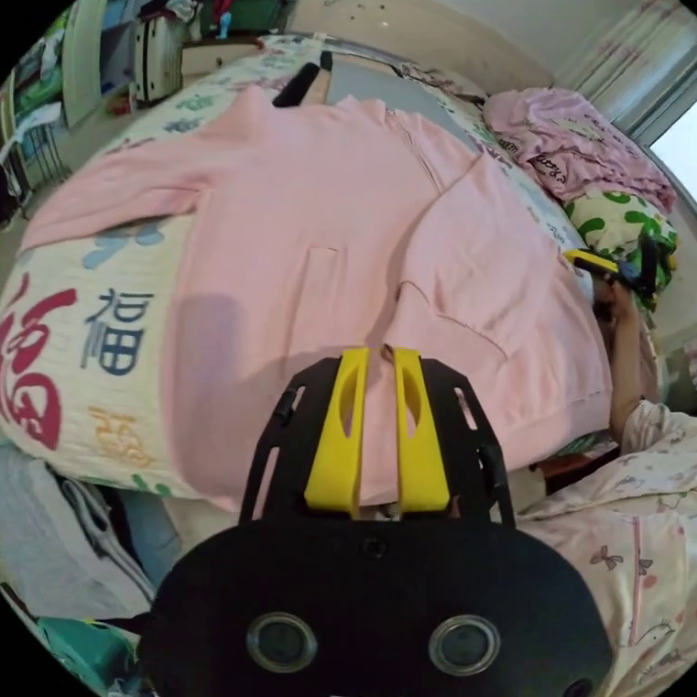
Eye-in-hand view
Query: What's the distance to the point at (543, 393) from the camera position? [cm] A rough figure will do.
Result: 36 cm
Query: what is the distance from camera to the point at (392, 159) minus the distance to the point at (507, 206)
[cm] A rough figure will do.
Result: -8 cm
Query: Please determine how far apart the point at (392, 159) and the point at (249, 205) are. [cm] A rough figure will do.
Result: 37 cm
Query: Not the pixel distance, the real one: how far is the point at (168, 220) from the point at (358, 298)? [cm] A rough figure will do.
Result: 33 cm
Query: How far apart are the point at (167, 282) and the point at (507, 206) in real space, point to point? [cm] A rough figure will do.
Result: 81 cm
